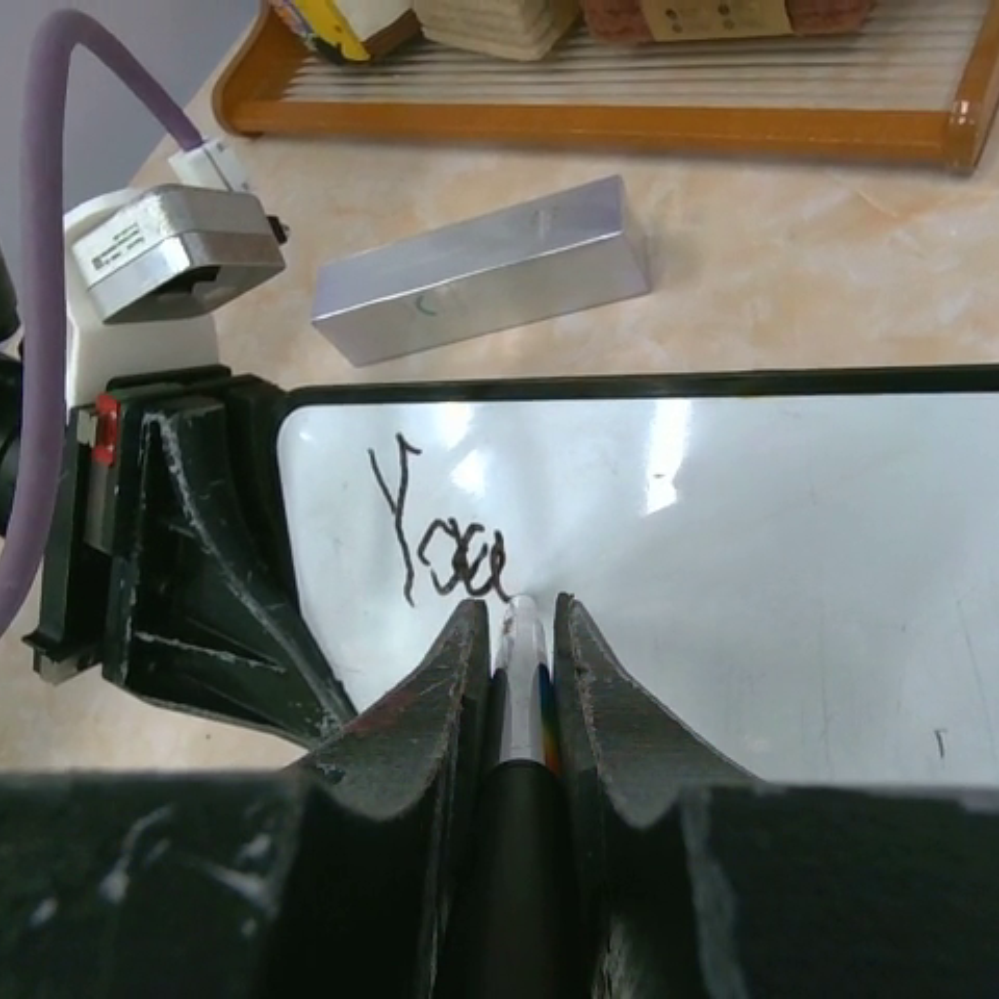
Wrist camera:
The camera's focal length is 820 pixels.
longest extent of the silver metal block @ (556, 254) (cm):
17.0
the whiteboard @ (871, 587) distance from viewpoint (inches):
7.1
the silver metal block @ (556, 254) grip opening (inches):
2.1
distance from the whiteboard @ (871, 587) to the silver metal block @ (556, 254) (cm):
24.3
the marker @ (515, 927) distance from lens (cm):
8.4
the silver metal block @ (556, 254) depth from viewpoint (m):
0.372
